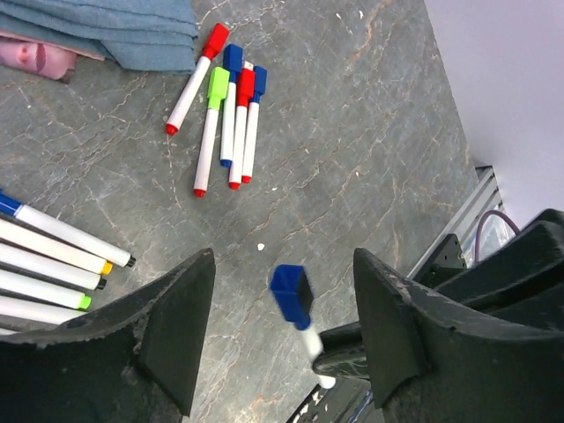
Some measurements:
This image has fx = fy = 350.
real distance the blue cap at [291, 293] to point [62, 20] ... 19.9 cm
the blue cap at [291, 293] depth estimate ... 13.2 cm
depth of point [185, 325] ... 10.7 cm
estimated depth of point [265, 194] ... 31.3 cm
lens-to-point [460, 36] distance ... 55.1 cm
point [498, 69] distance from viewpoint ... 54.7 cm
